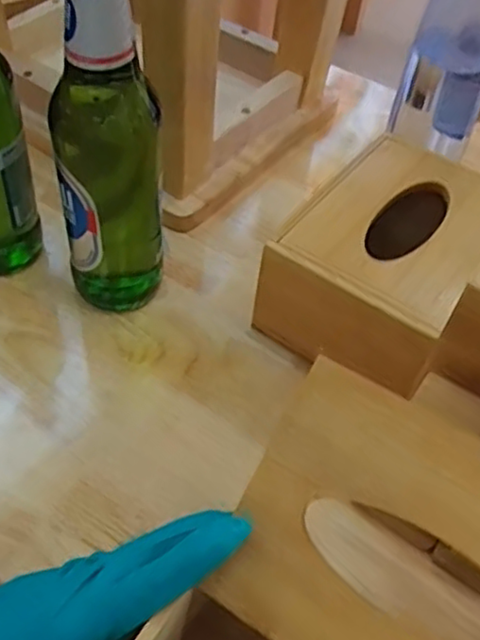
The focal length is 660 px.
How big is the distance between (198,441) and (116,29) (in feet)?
0.809

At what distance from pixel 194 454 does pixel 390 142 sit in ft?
0.907

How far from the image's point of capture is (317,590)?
10.89 inches

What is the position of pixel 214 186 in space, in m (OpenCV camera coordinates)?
(-0.023, -0.113, 0.551)

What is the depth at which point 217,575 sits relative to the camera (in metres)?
0.280

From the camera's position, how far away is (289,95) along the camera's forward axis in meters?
0.596

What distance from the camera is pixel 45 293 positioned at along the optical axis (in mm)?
478

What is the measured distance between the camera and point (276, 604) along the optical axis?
0.913 ft

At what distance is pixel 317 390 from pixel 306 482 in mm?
39

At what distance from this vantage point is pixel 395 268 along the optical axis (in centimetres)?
41.5

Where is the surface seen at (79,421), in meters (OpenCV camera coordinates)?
(-0.105, 0.066, 0.421)

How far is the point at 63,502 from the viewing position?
38.5 centimetres

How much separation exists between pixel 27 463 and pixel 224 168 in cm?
29.9

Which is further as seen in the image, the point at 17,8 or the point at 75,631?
the point at 17,8

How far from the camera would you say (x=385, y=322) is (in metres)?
0.394

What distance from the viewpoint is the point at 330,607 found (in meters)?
0.276

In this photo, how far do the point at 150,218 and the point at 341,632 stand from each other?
0.276 m

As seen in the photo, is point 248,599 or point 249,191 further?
point 249,191

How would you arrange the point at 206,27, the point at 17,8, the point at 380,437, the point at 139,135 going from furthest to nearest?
the point at 17,8 → the point at 206,27 → the point at 139,135 → the point at 380,437

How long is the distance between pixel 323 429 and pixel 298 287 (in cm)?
16.4

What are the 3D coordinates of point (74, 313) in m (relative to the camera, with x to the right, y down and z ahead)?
(-0.123, -0.005, 0.475)

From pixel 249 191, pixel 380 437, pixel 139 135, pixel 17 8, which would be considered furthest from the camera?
pixel 17 8

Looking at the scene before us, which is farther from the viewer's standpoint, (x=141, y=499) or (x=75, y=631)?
(x=141, y=499)
